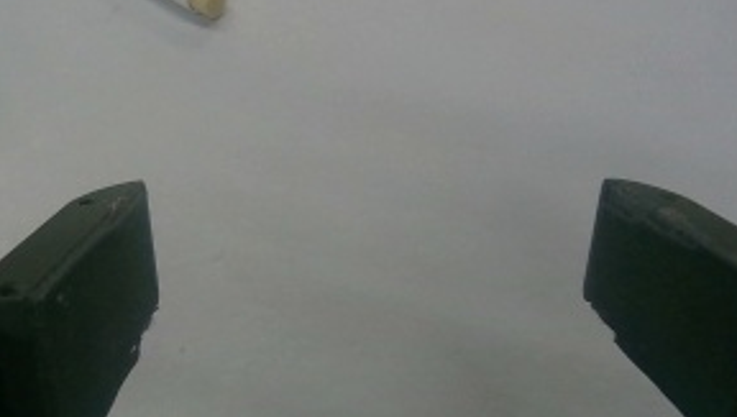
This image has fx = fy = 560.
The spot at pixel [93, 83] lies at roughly 172 mm from the camera.
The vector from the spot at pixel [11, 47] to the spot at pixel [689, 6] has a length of 229 mm.
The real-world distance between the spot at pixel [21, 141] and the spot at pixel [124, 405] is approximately 89 mm.
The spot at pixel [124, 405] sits 123 mm from the camera.
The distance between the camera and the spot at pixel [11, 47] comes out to 180 mm.
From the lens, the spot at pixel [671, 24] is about 189 mm away.
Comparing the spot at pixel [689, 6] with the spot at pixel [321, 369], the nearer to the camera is the spot at pixel [321, 369].
